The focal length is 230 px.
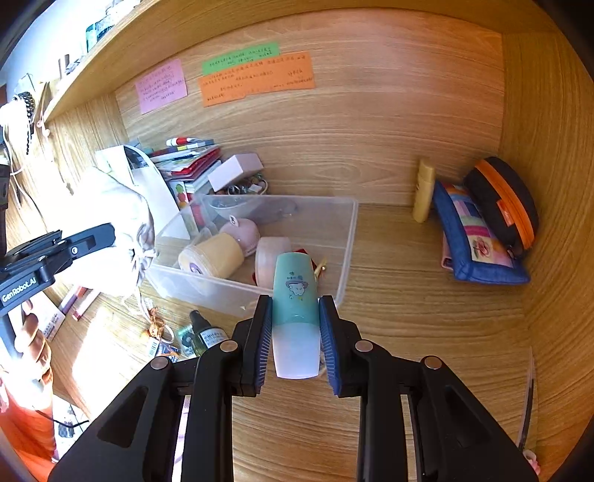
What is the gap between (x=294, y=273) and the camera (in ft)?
0.415

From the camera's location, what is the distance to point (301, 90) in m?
0.298

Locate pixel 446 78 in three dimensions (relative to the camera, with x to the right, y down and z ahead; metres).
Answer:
(0.225, -0.248, 0.211)

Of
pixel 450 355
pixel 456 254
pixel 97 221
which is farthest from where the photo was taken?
pixel 456 254

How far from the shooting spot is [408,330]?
0.699 ft

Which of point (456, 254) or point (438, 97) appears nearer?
point (456, 254)

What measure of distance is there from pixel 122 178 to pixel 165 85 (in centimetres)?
21.0

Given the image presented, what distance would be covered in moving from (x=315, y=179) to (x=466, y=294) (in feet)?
1.012

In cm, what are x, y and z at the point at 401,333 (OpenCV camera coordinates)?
(11.4, 9.2, 21.3)

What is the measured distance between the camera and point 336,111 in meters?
0.308

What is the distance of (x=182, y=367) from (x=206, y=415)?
1.13 inches

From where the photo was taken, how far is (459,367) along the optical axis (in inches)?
6.48

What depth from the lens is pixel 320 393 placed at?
182 mm

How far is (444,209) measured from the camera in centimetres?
26.9

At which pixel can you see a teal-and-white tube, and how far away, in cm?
[296,315], 10.6 cm

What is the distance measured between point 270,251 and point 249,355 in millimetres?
168

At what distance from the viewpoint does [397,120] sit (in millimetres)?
288

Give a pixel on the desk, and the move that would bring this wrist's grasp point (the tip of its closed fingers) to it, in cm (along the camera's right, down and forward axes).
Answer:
[426, 318], offset (14.8, 4.4, 8.8)

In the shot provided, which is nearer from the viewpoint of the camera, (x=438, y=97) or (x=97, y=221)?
(x=97, y=221)
